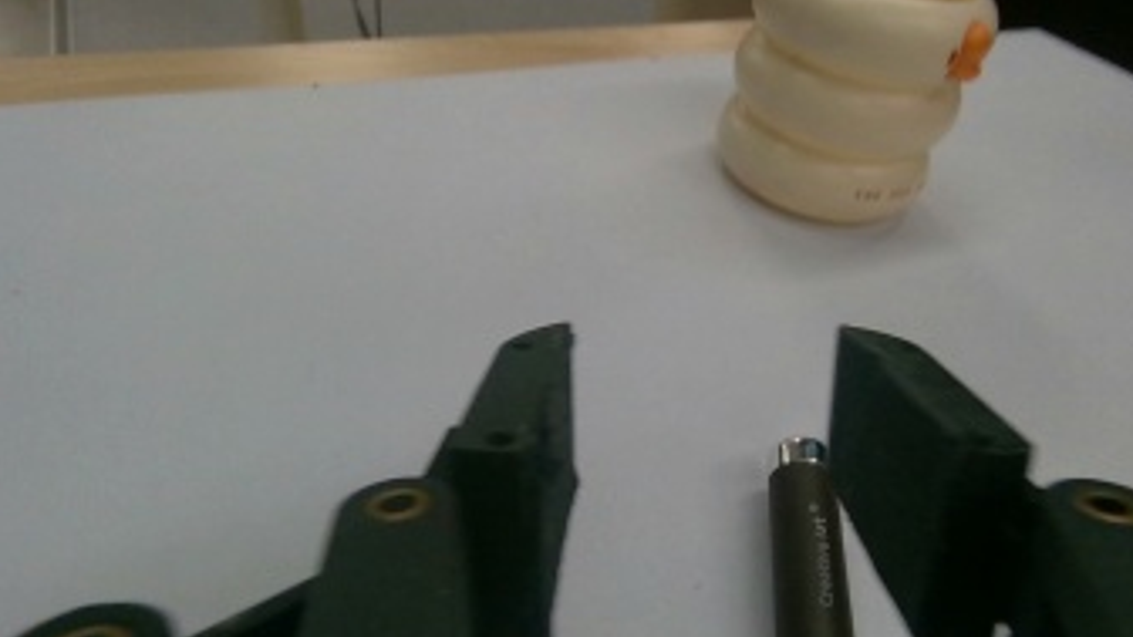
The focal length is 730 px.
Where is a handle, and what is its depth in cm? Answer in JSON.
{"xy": [807, 611], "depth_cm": 18.0}
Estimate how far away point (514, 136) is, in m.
0.359
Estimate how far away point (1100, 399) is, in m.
0.285
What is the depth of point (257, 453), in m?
0.207
